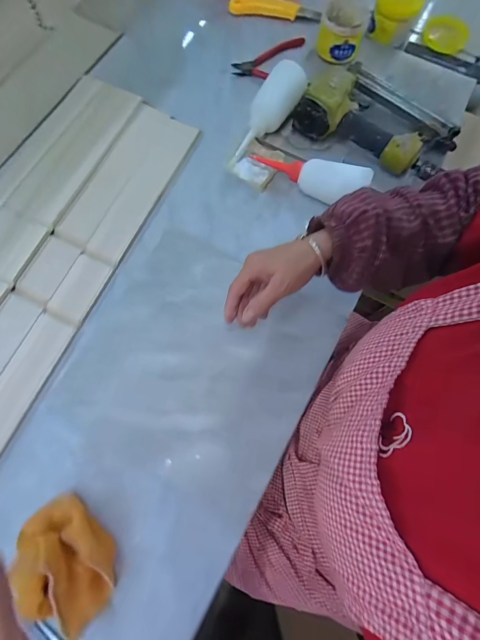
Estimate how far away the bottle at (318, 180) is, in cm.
46.0
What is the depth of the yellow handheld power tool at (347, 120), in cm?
48.1
